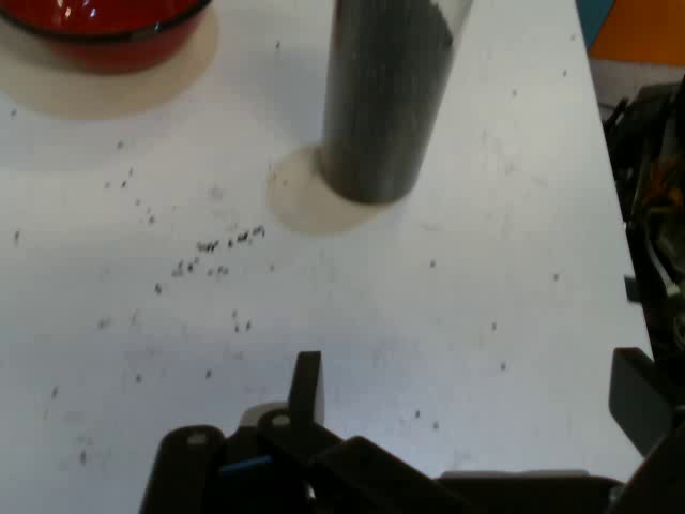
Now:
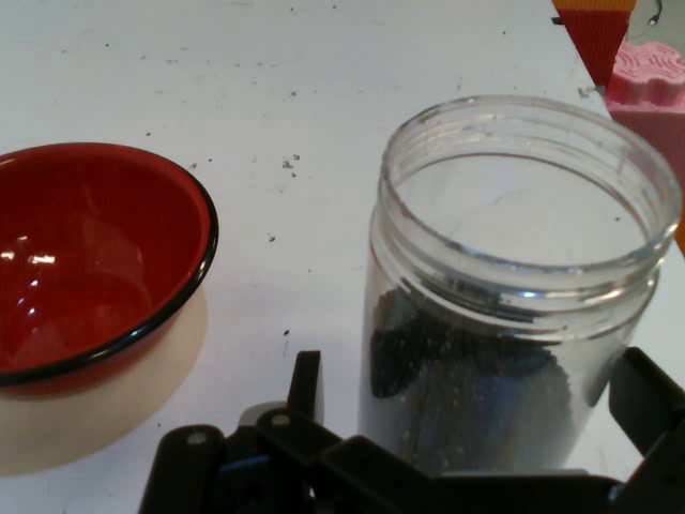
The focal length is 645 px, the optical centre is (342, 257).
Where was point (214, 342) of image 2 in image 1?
[224, 49]
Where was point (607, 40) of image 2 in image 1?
out of view
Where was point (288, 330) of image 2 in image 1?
[279, 43]
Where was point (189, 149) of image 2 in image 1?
out of view
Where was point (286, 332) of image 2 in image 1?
[277, 45]
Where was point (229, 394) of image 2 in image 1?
[237, 83]
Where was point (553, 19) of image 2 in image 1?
out of view
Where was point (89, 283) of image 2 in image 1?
out of view
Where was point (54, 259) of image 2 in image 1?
out of view
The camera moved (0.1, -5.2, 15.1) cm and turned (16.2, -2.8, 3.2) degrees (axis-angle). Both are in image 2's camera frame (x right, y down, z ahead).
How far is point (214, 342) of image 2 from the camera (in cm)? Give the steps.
In image 1: (224, 49)
Lens distortion: small
With the camera's turn undone = (224, 49) rotated by (-16.2, 2.8, -3.2) degrees = (255, 245)
Shift in y = 245 - 342 = -97 px
Pixels from centre = 245 - 257 = -12 px
Depth = (focal length * move down - pixels from centre * move ahead) / shift = (645 * (-5.2) - (-12) * 15.1) / (-97) = (-3354 - (-181.2)) / (-97) = -3172.8 / (-97) = 32.7 cm
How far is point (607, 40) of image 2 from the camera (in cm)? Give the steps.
In image 1: out of view, so can't triangulate
Depth: about 88.1 cm
